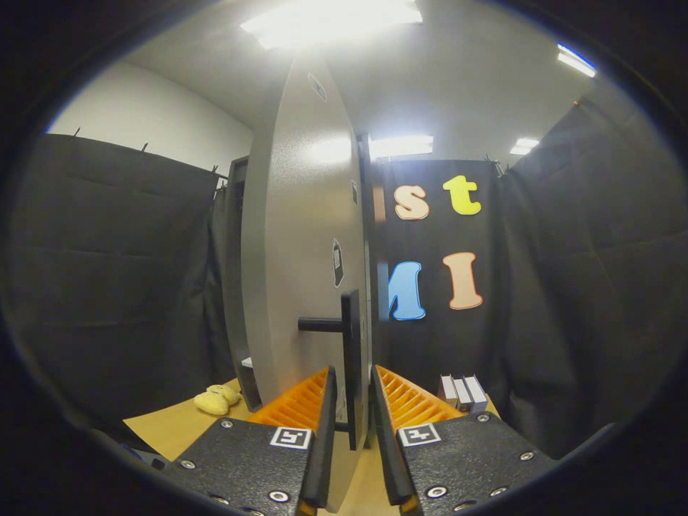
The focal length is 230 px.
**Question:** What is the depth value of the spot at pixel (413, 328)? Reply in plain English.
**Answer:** The estimated depth of the spot at pixel (413, 328) from the camera is 1.081 m.

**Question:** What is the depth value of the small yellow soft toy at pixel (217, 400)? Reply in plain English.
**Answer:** The estimated depth of the small yellow soft toy at pixel (217, 400) from the camera is 0.583 m.

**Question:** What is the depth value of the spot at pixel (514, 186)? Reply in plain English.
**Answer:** The estimated depth of the spot at pixel (514, 186) from the camera is 0.918 m.

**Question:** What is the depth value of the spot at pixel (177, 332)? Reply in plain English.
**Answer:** The estimated depth of the spot at pixel (177, 332) from the camera is 0.951 m.

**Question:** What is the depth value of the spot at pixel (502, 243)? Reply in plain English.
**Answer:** The estimated depth of the spot at pixel (502, 243) from the camera is 0.978 m.

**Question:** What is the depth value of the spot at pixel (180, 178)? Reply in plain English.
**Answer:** The estimated depth of the spot at pixel (180, 178) from the camera is 1.021 m.

